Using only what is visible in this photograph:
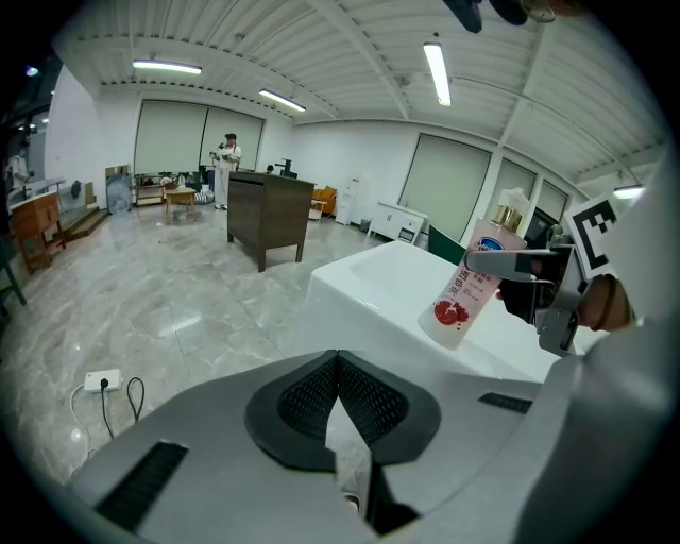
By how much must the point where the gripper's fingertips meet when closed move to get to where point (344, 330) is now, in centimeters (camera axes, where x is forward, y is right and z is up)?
(18.7, 1.0, -5.2)

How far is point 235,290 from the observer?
38.85 inches

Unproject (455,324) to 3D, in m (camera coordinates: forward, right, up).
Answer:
(0.198, 0.176, -0.072)

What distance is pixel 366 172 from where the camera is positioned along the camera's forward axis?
3389 mm

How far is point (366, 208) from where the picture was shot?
3.662 meters

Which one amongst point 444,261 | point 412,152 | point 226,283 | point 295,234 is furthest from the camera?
point 412,152

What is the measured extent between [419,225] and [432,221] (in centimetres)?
63.7

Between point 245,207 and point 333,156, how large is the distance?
372.2 cm

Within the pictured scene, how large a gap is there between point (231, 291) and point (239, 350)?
46.7cm

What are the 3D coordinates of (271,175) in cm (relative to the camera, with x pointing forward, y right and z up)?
(90.9, -41.7, 65.7)

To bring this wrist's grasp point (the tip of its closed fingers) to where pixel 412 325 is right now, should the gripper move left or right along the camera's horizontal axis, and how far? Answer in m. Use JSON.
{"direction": "right", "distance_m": 0.118}

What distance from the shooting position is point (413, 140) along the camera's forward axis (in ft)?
8.524

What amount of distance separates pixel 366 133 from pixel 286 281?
406.5 centimetres

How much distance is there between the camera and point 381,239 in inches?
133.41

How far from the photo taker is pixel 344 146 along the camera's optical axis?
11.254 feet

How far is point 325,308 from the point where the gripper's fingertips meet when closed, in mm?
201

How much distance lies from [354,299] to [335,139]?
4881 mm

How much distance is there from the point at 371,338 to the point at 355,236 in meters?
2.924

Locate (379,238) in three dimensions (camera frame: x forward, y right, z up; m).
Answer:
(3.400, 0.980, 0.823)

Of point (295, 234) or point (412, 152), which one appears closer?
point (295, 234)

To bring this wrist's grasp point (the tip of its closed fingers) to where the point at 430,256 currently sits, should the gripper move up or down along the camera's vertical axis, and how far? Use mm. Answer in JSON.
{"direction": "up", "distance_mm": 156}

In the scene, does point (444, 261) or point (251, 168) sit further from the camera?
point (251, 168)

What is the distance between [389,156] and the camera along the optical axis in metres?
2.991

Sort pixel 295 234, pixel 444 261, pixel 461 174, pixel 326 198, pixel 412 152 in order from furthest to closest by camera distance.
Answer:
pixel 326 198 > pixel 412 152 > pixel 461 174 > pixel 295 234 > pixel 444 261

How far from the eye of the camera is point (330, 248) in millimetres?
2122

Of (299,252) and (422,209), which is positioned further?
(422,209)

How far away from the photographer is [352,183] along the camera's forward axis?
338.7 centimetres
